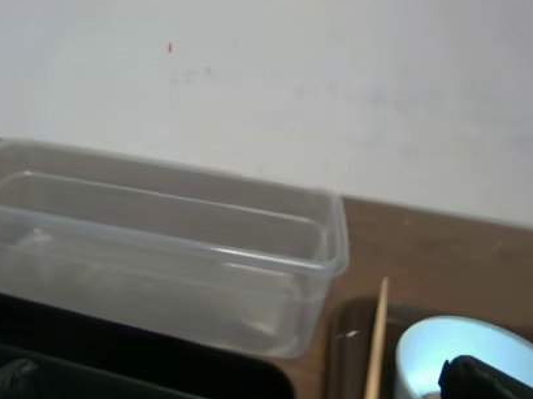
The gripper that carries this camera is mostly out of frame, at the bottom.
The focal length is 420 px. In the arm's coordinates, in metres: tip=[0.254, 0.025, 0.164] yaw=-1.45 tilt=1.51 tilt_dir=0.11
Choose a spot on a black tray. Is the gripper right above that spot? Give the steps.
Black tray: at (154, 398)
Spot straight below the gripper: below the image
Error right in the image ≈ -0.037 m
Error up in the image ≈ 0.124 m
Image right, in the arm's axes = (cos(yaw), sin(yaw)) = (cos(-1.45), sin(-1.45)) = (0.121, -0.993)
Image up, in the arm's axes = (-sin(yaw), cos(yaw)) = (0.993, 0.121)
Move = error right × image right + error up × image up = -0.037 × (0.121, -0.993) + 0.124 × (0.993, 0.121) = (0.119, 0.052) m
New position = tip + move = (0.254, 0.025) + (0.119, 0.052) = (0.373, 0.077) m
Distance to move = √(0.119² + 0.052²) = 0.130 m
Lined up (within 0.02 m)? 0.130 ≥ 0.02, so no
